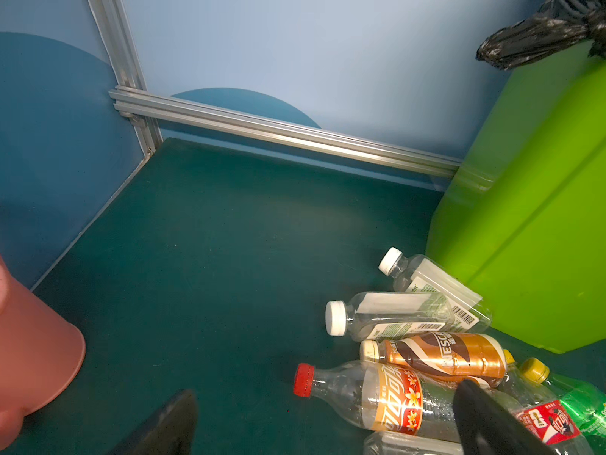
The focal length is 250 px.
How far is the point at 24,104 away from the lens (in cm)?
34.7

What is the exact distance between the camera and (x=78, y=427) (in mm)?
241

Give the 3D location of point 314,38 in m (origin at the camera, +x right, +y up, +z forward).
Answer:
(0.021, 0.284, 0.431)

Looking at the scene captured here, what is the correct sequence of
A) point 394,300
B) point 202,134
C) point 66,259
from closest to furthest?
point 394,300 < point 66,259 < point 202,134

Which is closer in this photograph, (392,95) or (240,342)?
(240,342)

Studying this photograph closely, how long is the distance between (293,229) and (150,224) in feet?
0.707

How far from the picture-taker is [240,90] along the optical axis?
1.646ft

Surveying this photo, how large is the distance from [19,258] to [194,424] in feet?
1.335

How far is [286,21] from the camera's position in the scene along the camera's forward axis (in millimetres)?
424

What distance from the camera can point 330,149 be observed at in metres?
0.486

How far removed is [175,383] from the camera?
10.66 inches

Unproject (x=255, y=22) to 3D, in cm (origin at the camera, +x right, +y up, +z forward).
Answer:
(-7.3, 30.1, 43.0)

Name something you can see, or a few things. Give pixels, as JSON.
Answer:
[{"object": "pink watering can", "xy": [10, 334]}, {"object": "red-capped clear bottle", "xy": [375, 397]}]

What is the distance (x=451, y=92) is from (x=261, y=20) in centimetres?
33.6

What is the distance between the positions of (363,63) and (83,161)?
46.9 cm

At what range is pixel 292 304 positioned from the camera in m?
0.344

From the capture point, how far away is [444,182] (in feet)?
1.788

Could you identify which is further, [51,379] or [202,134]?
[202,134]
